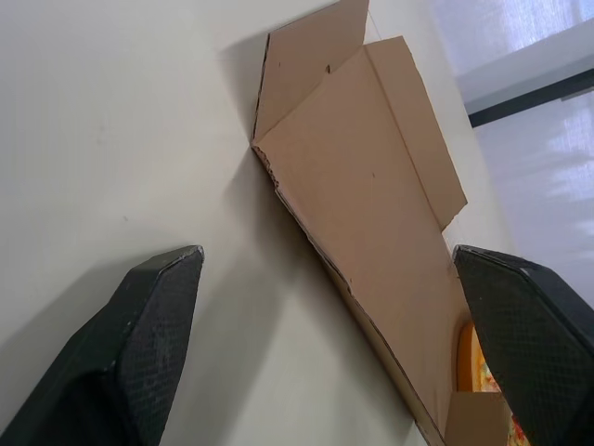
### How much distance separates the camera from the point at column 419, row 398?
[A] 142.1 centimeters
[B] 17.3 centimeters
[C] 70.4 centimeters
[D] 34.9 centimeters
B

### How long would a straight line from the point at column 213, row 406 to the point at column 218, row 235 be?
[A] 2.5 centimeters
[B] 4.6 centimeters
B

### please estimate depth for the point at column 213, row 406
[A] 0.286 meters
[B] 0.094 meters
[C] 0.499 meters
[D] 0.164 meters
B

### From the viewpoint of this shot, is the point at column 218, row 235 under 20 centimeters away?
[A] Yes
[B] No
A

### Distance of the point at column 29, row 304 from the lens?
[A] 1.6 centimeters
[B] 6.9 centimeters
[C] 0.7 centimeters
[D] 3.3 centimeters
B

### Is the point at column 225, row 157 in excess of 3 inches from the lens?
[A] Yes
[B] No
A

